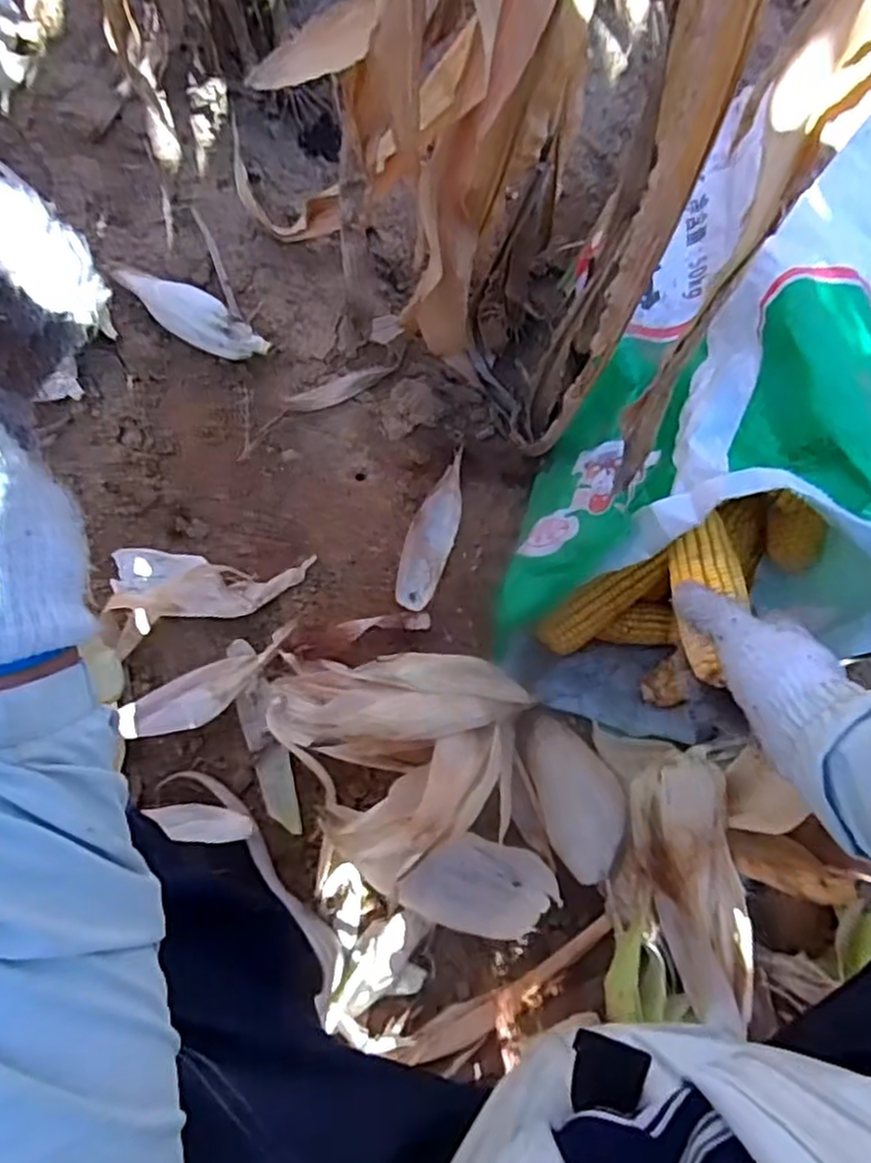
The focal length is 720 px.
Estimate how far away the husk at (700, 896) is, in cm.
64.0
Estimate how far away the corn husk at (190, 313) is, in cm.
81.0
